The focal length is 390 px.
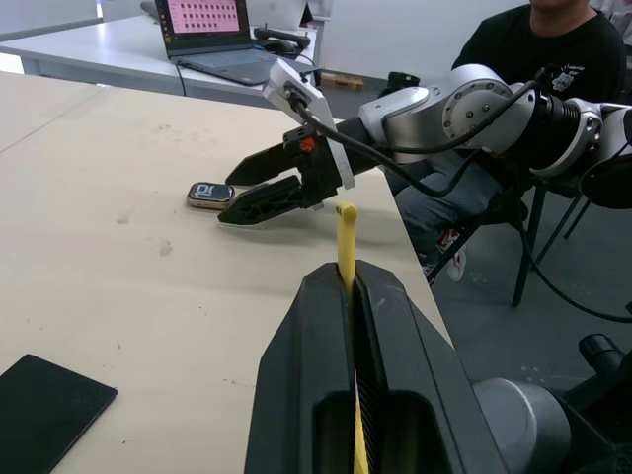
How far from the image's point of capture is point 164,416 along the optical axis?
0.195 meters

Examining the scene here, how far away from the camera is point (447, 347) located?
6.7cm

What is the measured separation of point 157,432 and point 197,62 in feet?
2.941

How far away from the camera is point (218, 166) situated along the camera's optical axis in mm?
428

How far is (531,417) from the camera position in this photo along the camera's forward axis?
308mm

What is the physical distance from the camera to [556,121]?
0.310m

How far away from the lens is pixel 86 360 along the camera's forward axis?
0.697 ft

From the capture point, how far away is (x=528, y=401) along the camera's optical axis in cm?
31.7

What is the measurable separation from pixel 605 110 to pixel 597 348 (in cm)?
33.0

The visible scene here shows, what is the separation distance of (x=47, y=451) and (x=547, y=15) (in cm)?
116.7

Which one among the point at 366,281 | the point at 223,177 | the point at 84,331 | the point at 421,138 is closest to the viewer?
the point at 366,281

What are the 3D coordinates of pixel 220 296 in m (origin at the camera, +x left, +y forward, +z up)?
(0.065, 0.265, -0.041)

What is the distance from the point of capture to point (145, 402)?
199 millimetres

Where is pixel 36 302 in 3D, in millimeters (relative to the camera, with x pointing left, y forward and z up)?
(173, 238, -41)

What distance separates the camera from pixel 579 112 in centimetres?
31.3

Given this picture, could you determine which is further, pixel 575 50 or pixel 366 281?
pixel 575 50

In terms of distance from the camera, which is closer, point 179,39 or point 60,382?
point 60,382

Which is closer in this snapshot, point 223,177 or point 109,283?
point 109,283

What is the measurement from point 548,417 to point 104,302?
0.344 metres

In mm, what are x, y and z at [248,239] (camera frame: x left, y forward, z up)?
(56, 323, -2)

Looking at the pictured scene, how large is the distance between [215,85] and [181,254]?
64.3 centimetres

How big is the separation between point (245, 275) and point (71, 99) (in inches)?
17.23

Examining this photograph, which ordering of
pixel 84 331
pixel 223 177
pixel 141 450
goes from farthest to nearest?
1. pixel 223 177
2. pixel 84 331
3. pixel 141 450
